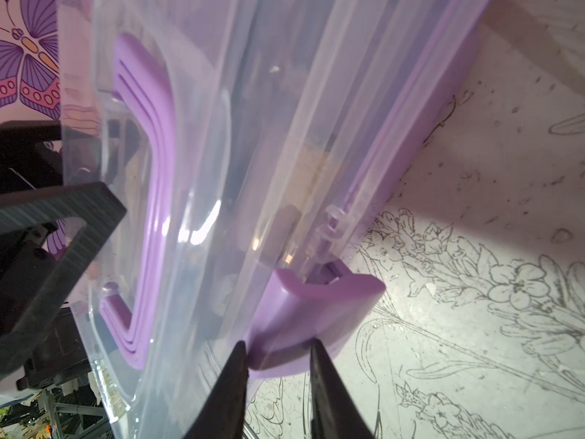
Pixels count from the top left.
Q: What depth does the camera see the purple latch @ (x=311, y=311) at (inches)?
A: 3.5 in
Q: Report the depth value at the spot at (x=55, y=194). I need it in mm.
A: 79 mm
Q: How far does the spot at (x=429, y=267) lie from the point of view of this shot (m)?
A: 0.147 m
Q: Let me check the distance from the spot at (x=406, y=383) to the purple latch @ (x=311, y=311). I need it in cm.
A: 12.2 cm
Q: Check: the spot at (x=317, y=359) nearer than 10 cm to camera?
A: yep
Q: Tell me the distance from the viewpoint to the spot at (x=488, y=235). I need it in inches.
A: 5.1 in
